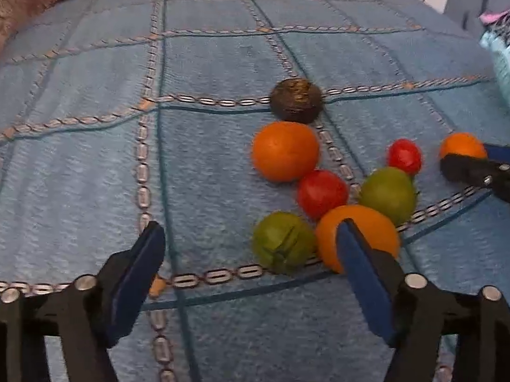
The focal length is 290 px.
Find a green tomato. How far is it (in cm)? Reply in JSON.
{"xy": [282, 247], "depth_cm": 11.9}
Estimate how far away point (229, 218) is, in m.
0.150
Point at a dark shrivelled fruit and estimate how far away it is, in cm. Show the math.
Location: (296, 100)
Opposite edges: (269, 95), (324, 104)
Size in the image = sqrt((324 - 269)^2 + (104 - 95)^2) = 56 px
True size ≈ 4.2 cm
Distance = focal length * true size / size in the image = 290 * 4.2 / 56 = 21.8 cm
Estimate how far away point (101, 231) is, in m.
0.135
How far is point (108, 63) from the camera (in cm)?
24.7
